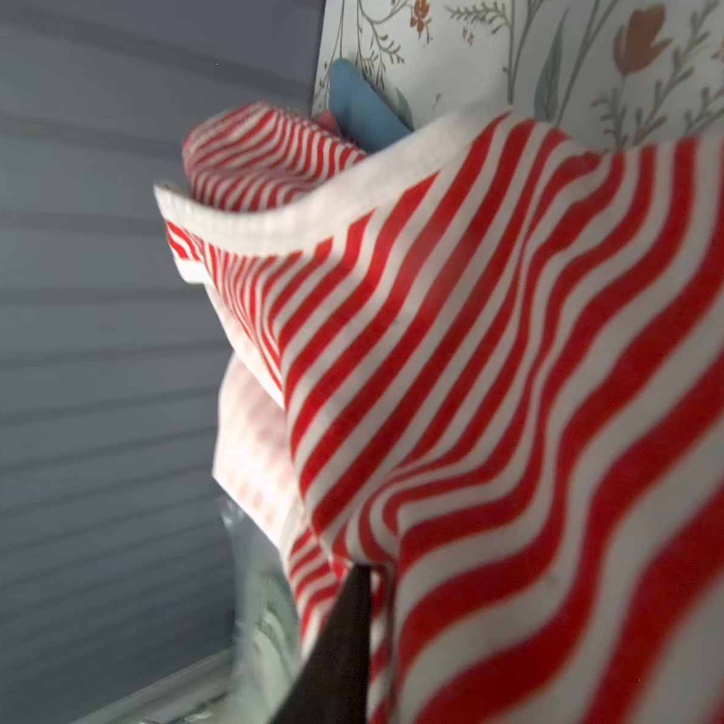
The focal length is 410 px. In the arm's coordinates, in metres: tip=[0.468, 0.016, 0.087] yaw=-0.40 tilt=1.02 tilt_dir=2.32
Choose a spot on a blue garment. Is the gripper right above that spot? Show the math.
Blue garment: pixel (368, 122)
Going straight down, the gripper lands at: (412, 586)
Offset right in the image ≈ -0.110 m
Offset up in the image ≈ 0.145 m
Image right, in the arm's axes = (cos(yaw), sin(yaw)) = (cos(-0.40), sin(-0.40)) = (0.921, -0.389)
Image up, in the arm's axes = (-sin(yaw), cos(yaw)) = (0.389, 0.921)
Move = offset right × image right + offset up × image up = -0.110 × (0.921, -0.389) + 0.145 × (0.389, 0.921) = (-0.045, 0.176) m
Goal = tip + move = (0.468, 0.016) + (-0.045, 0.176) = (0.423, 0.192) m
Length of the move = √((-0.045)² + 0.176²) = 0.182 m
Lined up (within 0.02 m)? 0.182 ≥ 0.02, so no
